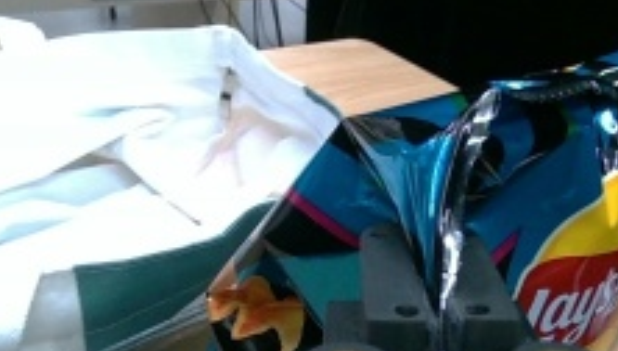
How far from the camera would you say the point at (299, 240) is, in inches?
about 5.3 in
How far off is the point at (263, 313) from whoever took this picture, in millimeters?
about 142 mm
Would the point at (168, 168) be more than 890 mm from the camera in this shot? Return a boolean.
false
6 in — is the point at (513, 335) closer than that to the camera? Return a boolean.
true
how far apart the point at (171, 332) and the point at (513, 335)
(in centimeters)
about 25.7 cm
